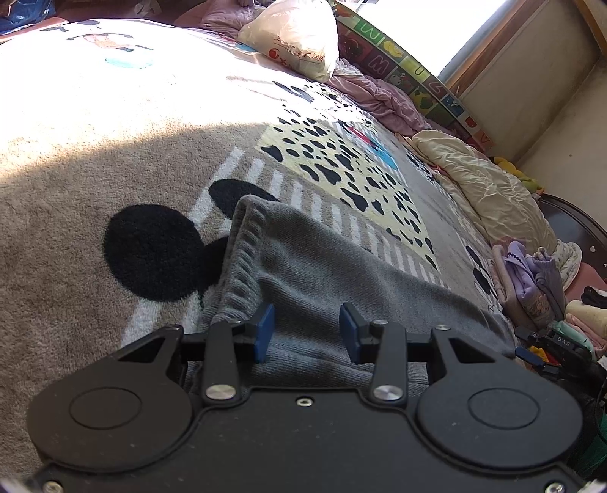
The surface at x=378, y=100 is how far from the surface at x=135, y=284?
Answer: Close to 1.255 m.
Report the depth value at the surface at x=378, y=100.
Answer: The camera is 1.108 m from the surface at x=378, y=100.
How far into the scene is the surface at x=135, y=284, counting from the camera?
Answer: It's about 0.121 m away.
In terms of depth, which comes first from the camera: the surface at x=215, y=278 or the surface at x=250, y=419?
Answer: Should be the surface at x=250, y=419.
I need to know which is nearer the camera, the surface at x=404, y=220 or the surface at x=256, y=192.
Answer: It looks like the surface at x=256, y=192 is nearer.
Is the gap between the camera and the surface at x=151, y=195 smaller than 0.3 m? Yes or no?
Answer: Yes.
